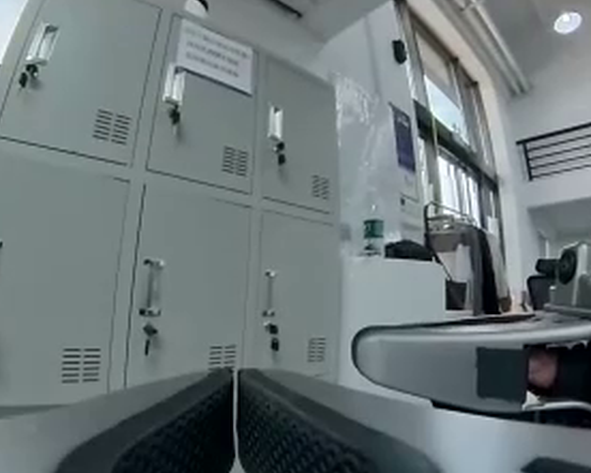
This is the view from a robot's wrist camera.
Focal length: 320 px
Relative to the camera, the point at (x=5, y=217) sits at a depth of 15.1 inches.
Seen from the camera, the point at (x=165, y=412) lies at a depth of 2.8 inches.
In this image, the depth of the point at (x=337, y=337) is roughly 36.0 inches.
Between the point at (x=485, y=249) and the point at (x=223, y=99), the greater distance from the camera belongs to the point at (x=485, y=249).
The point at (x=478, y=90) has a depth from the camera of 218.1 inches.
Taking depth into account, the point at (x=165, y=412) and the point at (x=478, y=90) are 277.0 inches apart.
